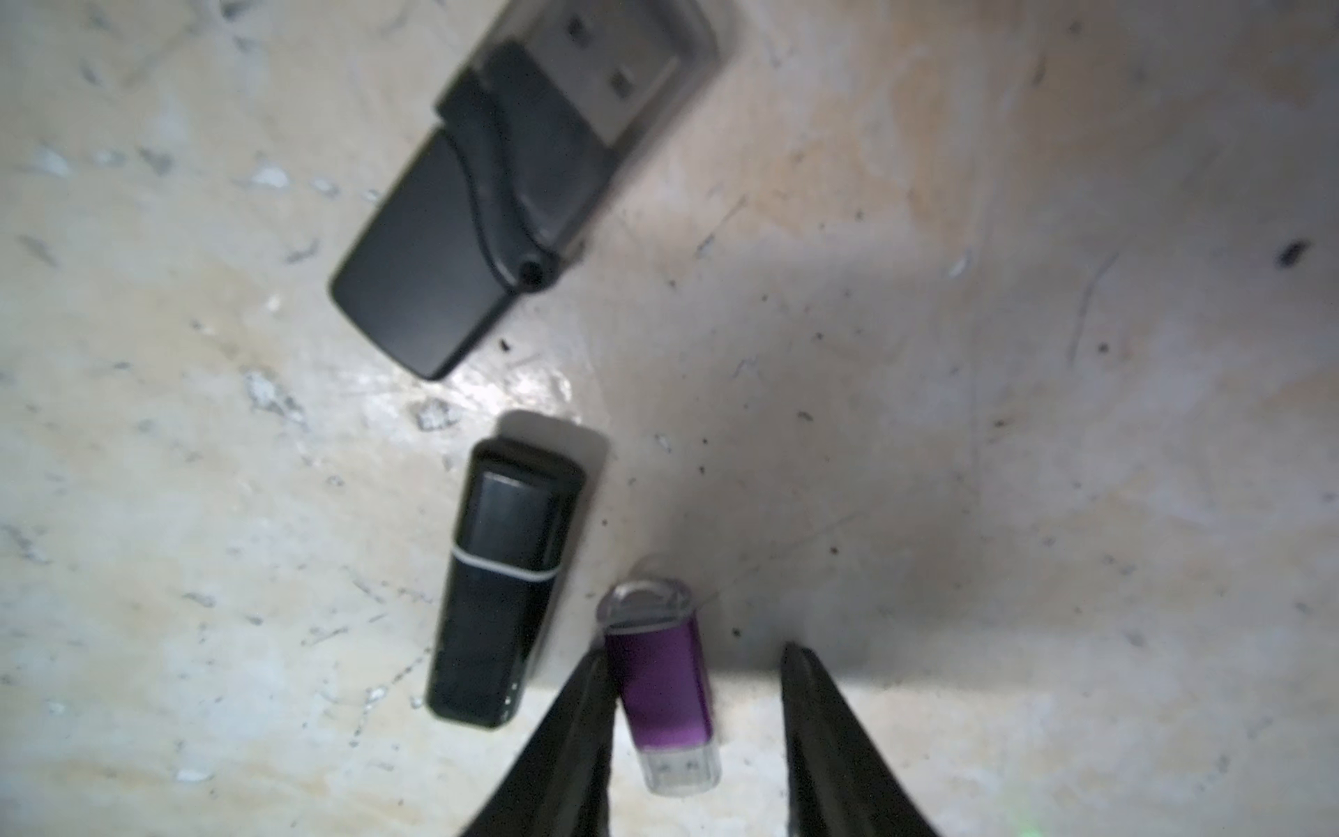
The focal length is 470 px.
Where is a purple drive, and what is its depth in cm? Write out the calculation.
Location: (648, 620)
Opposite edges: (621, 698), (706, 675)
Apparent size = √((706 - 621)² + (698 - 675)²) = 88 px
Real size ≈ 1.7 cm
Distance = focal length · real size / apparent size = 470 · 1.7 / 88 = 9.1 cm
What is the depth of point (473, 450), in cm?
7.3
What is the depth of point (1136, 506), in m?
0.08
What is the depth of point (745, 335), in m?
0.07
